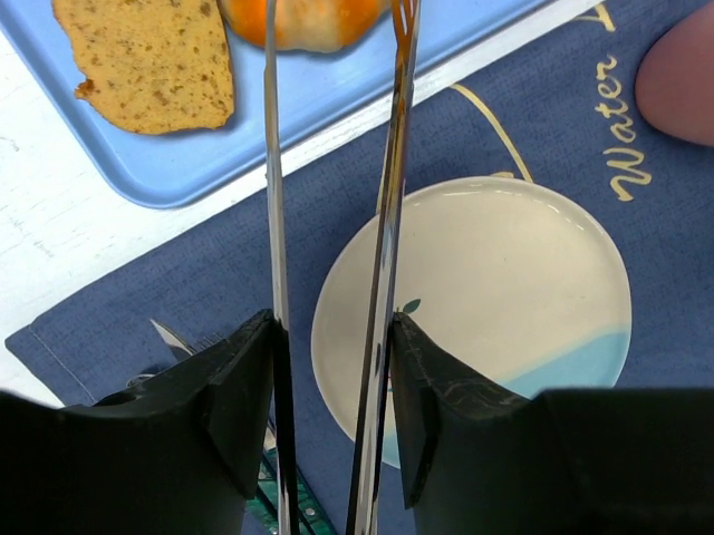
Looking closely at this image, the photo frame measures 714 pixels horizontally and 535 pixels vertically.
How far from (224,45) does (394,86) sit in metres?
0.09

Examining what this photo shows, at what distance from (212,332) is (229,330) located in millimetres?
11

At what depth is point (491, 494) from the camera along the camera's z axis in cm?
5.5

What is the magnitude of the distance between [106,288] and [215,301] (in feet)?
0.22

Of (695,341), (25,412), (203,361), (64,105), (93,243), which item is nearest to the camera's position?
(25,412)

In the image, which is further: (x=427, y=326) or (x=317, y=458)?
(x=317, y=458)

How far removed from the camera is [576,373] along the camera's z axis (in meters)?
0.30

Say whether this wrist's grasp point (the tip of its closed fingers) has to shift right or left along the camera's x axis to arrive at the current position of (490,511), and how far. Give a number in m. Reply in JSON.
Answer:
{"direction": "right", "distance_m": 0.023}

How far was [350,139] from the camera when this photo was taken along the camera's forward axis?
0.25 m

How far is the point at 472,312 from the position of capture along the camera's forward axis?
0.927 ft

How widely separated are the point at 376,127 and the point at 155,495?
0.22 metres

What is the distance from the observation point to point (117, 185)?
0.24 metres

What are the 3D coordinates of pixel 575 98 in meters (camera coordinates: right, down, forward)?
(0.133, -0.101, 0.254)

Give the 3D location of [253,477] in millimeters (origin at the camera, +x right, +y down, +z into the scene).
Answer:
(-26, 57, 120)

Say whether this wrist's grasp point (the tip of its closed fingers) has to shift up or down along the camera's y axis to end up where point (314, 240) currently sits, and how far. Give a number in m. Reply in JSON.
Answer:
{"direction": "up", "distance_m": 0.036}

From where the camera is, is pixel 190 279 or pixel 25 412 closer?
pixel 25 412

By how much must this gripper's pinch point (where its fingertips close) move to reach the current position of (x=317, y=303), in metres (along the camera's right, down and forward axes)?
(-0.014, 0.003, 0.120)

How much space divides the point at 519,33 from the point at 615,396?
266mm

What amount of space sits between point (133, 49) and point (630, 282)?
0.33 metres

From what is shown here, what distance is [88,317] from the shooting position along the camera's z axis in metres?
0.27

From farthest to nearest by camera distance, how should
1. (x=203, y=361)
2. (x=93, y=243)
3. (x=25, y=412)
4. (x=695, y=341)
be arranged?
(x=695, y=341), (x=93, y=243), (x=203, y=361), (x=25, y=412)

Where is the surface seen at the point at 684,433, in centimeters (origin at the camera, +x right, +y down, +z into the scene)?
(2.5, 1.2, 3.2)

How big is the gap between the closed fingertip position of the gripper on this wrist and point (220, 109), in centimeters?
14.1

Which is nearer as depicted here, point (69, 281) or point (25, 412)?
point (25, 412)

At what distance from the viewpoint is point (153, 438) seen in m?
0.06

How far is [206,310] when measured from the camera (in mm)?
276

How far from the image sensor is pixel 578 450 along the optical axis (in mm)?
34
